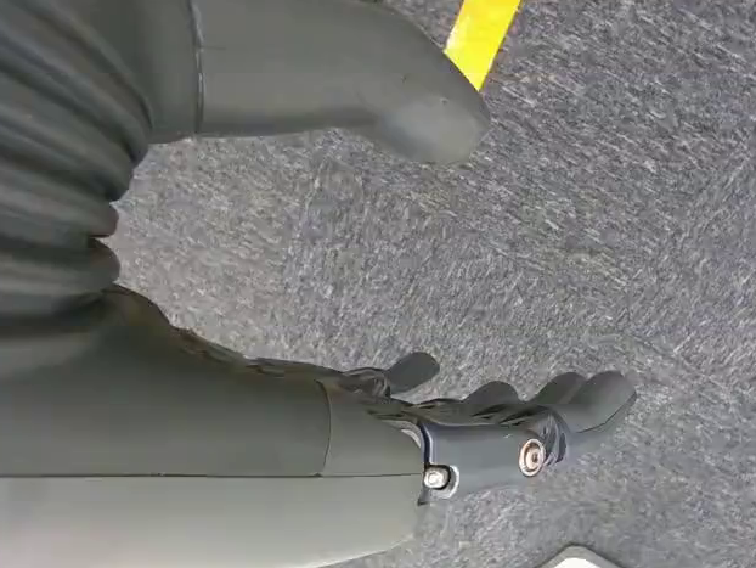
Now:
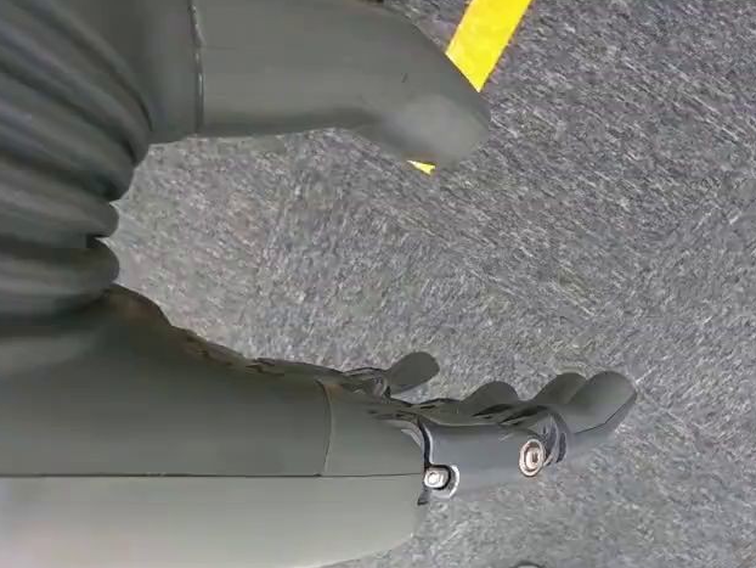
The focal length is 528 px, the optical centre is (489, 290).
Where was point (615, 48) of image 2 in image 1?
[630, 1]
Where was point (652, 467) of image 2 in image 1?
[696, 437]
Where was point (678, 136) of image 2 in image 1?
[702, 89]
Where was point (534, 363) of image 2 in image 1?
[568, 338]
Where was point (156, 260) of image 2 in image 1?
[184, 266]
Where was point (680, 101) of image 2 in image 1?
[701, 51]
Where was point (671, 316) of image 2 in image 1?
[707, 279]
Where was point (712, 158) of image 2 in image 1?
[740, 109]
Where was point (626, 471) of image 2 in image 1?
[670, 443]
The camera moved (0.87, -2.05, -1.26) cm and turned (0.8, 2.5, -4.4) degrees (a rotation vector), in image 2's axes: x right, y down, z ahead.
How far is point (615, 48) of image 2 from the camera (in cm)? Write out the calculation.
In image 1: (630, 1)
Lens distortion: small
Corrected for the turn = (630, 1) rotated by (-0.8, -2.5, 4.4) degrees = (626, 24)
Parallax in y = 24 - 48 = -24 px
Pixels from centre = 24 - 290 = -266 px
Depth = (focal length * move down - pixels from centre * move ahead) / parallax = (528 * (-2.05) - (-266) * (-1.26)) / (-24) = (-1082.4 - 335.16) / (-24) = -1417.56 / (-24) = 59.1 cm
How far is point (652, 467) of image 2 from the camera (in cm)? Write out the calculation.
In image 1: (696, 437)
Lens distortion: small
Corrected for the turn = (696, 437) rotated by (-0.8, -2.5, 4.4) degrees = (659, 457)
Parallax in y = 457 - 467 = -10 px
Pixels from centre = 457 - 290 = 167 px
Depth = (focal length * move down - pixels from centre * move ahead) / parallax = (528 * (-2.05) - 167 * (-1.26)) / (-10) = (-1082.4 - (-210.42)) / (-10) = -871.98 / (-10) = 87.2 cm
